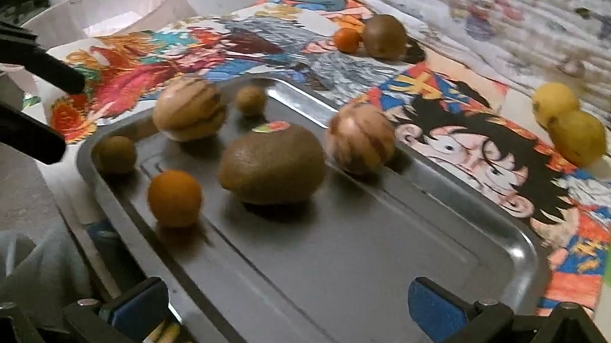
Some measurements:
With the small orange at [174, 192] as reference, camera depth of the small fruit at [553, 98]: farther.
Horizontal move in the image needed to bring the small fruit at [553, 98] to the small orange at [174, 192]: left.
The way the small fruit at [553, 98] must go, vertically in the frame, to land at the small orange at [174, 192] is down.
